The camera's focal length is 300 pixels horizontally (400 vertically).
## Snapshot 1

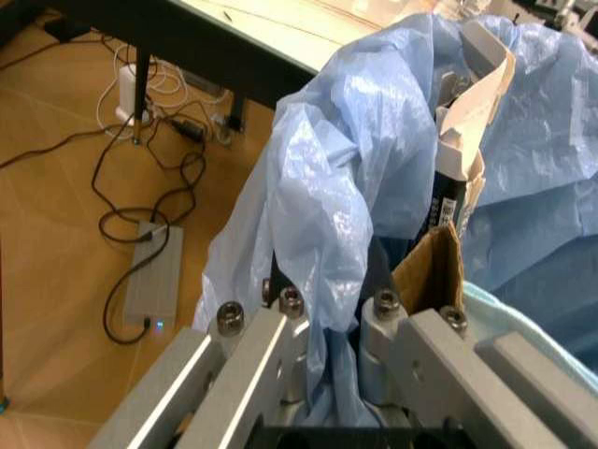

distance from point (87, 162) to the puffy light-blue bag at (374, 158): 120.7 cm
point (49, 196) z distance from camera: 92.2 cm
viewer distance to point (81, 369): 73.5 cm
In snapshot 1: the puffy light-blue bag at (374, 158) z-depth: 10.1 cm
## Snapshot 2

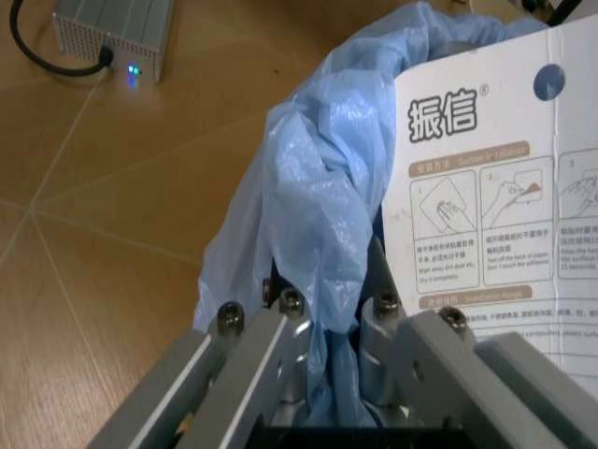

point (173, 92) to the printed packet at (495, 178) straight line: 49.4 cm
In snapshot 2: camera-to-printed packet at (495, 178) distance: 10.3 cm
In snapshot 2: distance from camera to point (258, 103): 55.3 cm
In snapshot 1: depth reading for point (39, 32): 125.1 cm
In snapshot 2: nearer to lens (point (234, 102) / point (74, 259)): point (74, 259)
